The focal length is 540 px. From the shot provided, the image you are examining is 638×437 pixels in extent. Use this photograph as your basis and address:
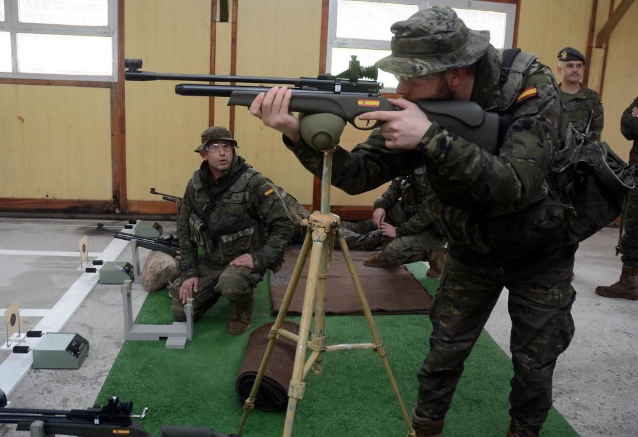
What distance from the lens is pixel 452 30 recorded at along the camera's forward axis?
79.9 inches

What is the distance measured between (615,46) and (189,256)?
7059mm

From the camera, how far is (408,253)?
17.2 ft

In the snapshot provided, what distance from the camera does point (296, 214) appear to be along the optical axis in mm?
6477

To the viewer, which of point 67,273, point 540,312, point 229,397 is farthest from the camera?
point 67,273

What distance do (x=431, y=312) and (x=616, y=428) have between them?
1.38m

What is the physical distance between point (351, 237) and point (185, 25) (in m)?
3.54

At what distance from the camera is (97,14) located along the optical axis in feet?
23.1

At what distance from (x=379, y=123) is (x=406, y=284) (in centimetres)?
329

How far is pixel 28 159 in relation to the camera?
23.9ft

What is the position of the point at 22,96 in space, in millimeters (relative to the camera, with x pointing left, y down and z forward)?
(3922, -1621, 7133)

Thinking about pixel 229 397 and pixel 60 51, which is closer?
pixel 229 397

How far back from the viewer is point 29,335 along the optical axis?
3.76m

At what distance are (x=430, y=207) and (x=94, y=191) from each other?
613cm

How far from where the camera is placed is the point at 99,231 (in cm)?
686

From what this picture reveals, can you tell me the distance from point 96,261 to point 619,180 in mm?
4783

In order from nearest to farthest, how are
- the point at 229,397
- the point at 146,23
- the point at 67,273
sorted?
the point at 229,397, the point at 67,273, the point at 146,23

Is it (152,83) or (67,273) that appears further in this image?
(152,83)

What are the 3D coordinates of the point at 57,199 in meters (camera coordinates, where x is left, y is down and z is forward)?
(3.60, -0.26, 7.43)

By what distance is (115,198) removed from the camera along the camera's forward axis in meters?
7.49

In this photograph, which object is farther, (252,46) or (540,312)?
(252,46)

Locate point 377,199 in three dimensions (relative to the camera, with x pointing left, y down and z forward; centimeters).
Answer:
(-62, -20, 573)

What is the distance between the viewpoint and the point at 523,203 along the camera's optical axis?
1973mm
